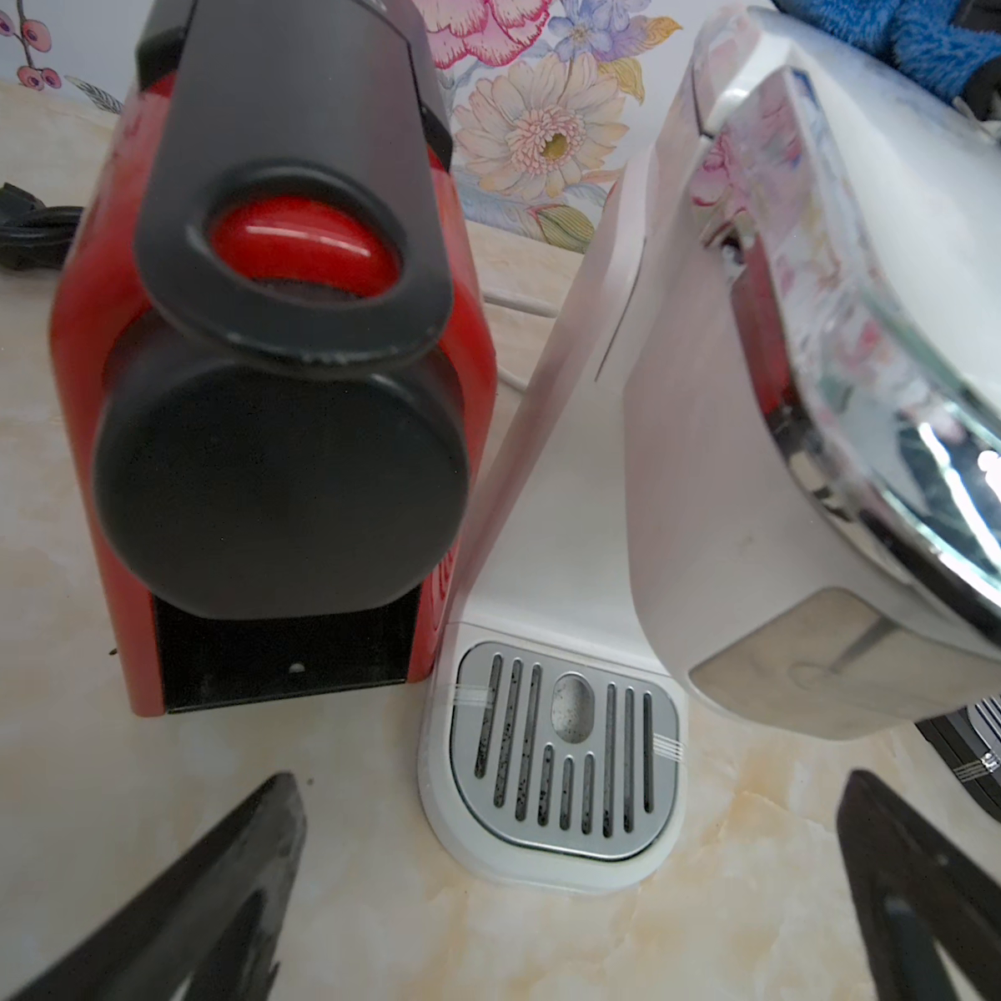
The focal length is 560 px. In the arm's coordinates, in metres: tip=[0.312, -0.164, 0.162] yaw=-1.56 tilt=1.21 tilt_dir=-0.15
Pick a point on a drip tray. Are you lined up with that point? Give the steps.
Drip tray: pixel (562, 735)
Spot straight below the gripper: (413, 910)
Offset right in the picture ≈ 0.050 m
Offset up in the picture ≈ 0.057 m
Picture right, in the arm's axes = (cos(yaw), sin(yaw)) = (cos(-1.56), sin(-1.56)) = (0.011, -1.000)
Picture up, in the arm's axes = (-sin(yaw), cos(yaw)) = (1.000, 0.011)
Move = offset right × picture right + offset up × picture up = 0.050 × (0.011, -1.000) + 0.057 × (1.000, 0.011) = (0.058, -0.049) m
Target = tip + move = (0.312, -0.164) + (0.058, -0.049) = (0.370, -0.213) m
Distance to move = √(0.058² + (-0.049)²) = 0.076 m
Lined up (within 0.02 m)? 0.076 ≥ 0.02, so no
